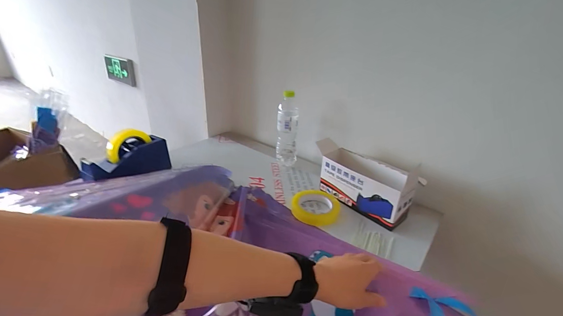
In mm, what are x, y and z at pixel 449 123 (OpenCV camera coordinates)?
(574, -117, 887)

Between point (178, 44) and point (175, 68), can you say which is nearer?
point (178, 44)

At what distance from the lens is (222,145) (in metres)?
0.910

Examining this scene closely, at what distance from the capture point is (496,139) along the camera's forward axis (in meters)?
0.898

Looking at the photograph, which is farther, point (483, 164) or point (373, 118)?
point (483, 164)

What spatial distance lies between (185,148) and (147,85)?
1049mm

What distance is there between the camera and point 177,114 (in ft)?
5.424

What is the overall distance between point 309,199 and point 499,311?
0.579 m

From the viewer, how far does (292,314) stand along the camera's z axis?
1.053ft

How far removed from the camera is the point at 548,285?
0.615 metres

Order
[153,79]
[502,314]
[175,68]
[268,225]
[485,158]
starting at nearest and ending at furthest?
[268,225]
[502,314]
[485,158]
[175,68]
[153,79]

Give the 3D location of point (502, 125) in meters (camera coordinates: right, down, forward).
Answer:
(0.738, -0.110, 0.865)

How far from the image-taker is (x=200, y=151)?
870 millimetres

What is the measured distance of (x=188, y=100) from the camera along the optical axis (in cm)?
154.1

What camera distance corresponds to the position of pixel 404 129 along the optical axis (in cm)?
91.3

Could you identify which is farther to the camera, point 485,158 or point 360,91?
point 485,158

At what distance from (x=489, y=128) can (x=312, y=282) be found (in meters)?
0.917

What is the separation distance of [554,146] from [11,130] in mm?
2127

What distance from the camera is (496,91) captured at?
2.596ft

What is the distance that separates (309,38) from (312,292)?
0.441 m

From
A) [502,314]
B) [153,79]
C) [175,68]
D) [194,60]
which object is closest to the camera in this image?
[502,314]

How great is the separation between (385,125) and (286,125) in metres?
0.371

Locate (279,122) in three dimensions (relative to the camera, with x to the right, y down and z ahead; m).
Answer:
(-0.005, -0.102, 0.740)
